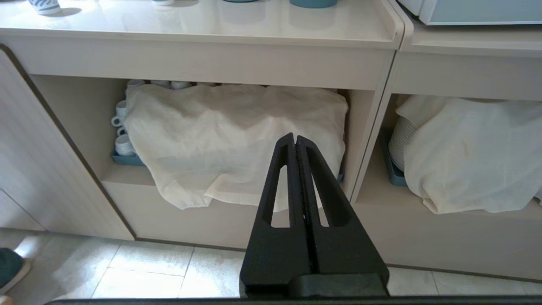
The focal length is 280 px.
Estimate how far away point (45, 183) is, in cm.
93.9
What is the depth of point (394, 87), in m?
0.57
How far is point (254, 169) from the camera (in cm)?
86.1
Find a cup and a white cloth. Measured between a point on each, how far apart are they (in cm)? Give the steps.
Cup: at (125, 149), depth ≈ 94.2 cm
White cloth: at (206, 130), depth ≈ 85.2 cm
Offset in the image plane ≈ 30.7 cm
Depth offset = 94.2 - 85.2 = 9.0 cm
Total distance = √(offset in the image plane² + depth offset²) = √(30.7² + 9.0²) = 32.0 cm
